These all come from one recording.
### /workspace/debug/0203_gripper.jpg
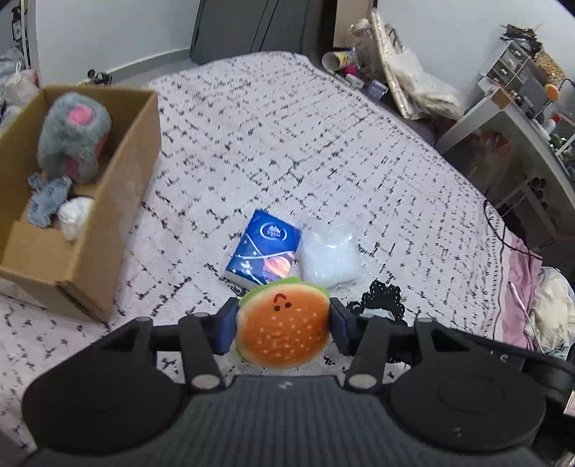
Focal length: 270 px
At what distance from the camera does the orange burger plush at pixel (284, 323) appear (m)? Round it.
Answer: 0.12 meters
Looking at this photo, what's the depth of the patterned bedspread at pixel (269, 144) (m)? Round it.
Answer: 0.34 meters
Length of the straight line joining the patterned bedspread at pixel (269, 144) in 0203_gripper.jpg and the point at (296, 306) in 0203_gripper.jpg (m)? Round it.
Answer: 0.26 meters
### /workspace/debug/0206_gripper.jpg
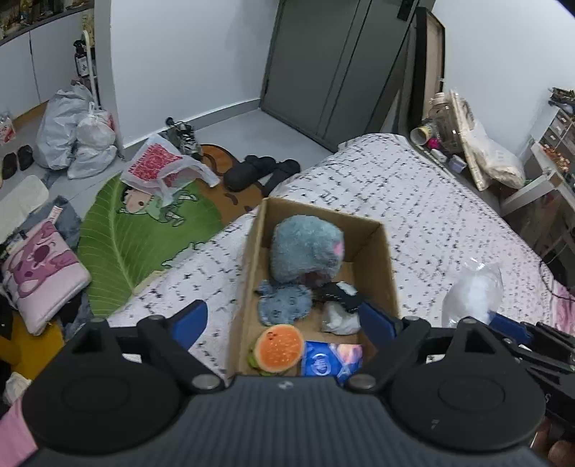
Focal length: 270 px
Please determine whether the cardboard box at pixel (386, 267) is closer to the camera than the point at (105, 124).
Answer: yes
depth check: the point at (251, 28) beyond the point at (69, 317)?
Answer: yes
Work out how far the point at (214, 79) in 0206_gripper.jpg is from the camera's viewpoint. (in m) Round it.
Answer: 1.15 meters
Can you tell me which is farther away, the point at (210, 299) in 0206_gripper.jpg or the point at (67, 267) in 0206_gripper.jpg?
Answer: the point at (67, 267) in 0206_gripper.jpg
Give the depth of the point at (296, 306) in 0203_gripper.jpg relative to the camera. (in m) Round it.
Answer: 0.12 meters
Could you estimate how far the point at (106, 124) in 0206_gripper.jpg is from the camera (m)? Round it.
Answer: 0.89 meters
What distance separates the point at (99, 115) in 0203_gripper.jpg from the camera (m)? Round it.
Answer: 0.19 meters
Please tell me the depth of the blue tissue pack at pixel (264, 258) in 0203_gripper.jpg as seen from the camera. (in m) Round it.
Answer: 0.23 meters
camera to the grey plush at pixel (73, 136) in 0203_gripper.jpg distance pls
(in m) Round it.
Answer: 0.17 meters
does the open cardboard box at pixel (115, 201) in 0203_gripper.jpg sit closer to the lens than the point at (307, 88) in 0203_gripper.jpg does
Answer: yes
